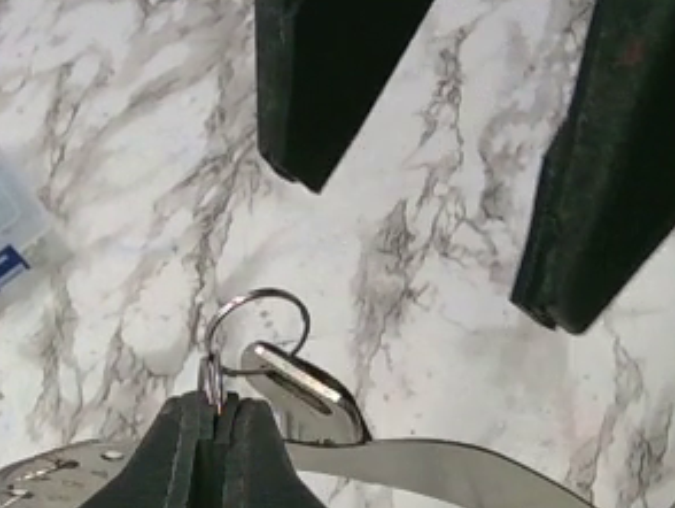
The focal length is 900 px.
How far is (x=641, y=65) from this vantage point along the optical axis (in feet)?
0.340

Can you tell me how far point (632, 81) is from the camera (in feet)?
0.344

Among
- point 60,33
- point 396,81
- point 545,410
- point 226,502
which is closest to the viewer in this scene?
point 226,502

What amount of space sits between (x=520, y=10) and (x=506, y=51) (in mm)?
39

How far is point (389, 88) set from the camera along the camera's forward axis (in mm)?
583

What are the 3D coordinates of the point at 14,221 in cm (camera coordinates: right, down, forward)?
(-19.7, -2.0, 53.6)

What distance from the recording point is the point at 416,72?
1.920 ft

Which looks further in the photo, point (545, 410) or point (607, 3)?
point (545, 410)

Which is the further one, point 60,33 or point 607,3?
point 60,33

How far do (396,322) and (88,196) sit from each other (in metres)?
0.249

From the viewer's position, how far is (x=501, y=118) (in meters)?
0.541

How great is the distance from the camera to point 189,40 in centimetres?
67.7

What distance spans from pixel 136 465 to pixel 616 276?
0.221 feet

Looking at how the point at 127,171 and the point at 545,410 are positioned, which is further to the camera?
the point at 127,171

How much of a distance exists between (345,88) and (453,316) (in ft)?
1.046

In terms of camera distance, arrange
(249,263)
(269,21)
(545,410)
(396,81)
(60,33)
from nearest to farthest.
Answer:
(269,21) < (545,410) < (249,263) < (396,81) < (60,33)

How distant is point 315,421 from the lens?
6.33 inches

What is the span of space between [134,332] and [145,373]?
0.103 feet

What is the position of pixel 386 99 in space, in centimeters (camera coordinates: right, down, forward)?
(3.0, -9.6, 57.8)

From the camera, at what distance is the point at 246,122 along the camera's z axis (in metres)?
0.601

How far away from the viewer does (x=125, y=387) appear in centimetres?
49.4

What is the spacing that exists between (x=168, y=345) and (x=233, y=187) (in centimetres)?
11.8

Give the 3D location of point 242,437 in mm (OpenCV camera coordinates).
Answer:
(-13, 25, 120)
